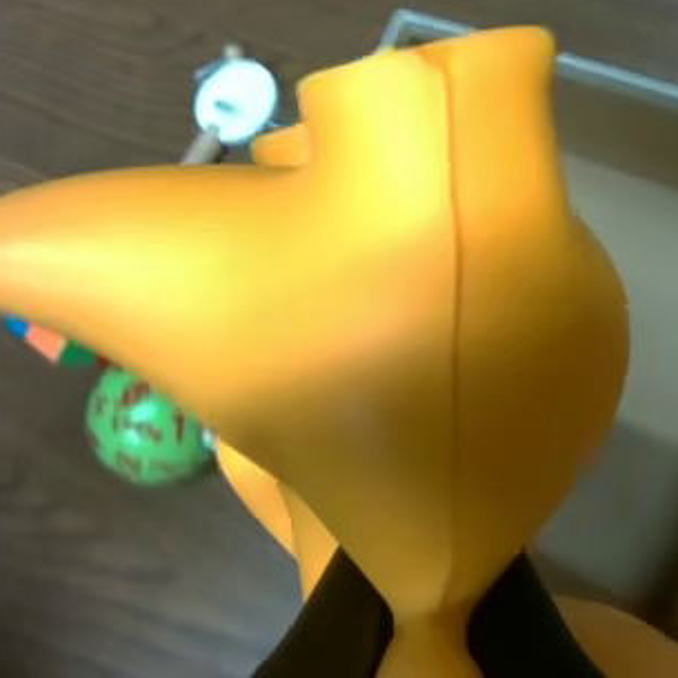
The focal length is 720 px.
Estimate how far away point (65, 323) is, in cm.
7.2
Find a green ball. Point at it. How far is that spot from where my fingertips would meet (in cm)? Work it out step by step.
Where the fingertips would meet: pixel (425, 540), depth: about 9.5 cm
Green ball: pixel (145, 436), depth: about 33.1 cm
Ahead = object depth - fingertip depth = 33.1 - 9.5 = 23.6 cm
Right of the fingertips: about -12.9 cm
Down from the fingertips: about 4.0 cm
Distance = sqrt(ahead^2 + right^2 + down^2) = sqrt(23.6^2 + (-12.9)^2 + 4.0^2) = 27.2 cm
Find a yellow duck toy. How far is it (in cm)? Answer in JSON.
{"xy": [376, 270], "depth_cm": 6.4}
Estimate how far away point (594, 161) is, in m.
0.357
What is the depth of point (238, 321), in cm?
6.5
